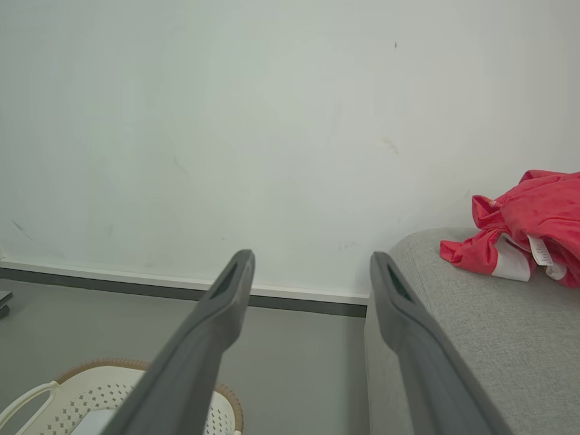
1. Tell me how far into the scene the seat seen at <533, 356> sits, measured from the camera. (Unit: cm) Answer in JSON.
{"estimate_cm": 22.2}
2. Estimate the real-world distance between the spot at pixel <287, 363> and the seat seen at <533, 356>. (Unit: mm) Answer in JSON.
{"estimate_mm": 496}
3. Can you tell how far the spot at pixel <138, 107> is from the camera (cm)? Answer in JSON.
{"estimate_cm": 60.3}
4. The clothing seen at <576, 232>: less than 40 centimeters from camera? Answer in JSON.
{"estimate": true}
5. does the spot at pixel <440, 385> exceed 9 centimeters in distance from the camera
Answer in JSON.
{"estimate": false}
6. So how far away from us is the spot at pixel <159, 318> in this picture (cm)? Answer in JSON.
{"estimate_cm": 74.8}
